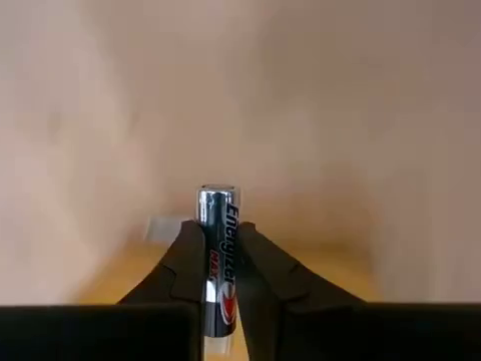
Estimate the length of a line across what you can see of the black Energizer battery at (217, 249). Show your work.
Real span ≈ 4.6 cm
Opposite edges: (217, 186), (217, 338)
Apparent span = 338 - 186 = 152 px
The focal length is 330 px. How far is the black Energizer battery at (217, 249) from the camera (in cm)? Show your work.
Distance = focal length * real span / apparent span = 330 * 4.6 / 152 = 10.0 cm
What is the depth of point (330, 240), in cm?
18.8
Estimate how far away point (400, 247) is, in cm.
17.8
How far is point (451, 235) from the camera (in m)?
0.168
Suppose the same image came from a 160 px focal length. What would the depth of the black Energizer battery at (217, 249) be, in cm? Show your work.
Distance = focal length * real span / apparent span = 160 * 4.6 / 152 = 4.8 cm
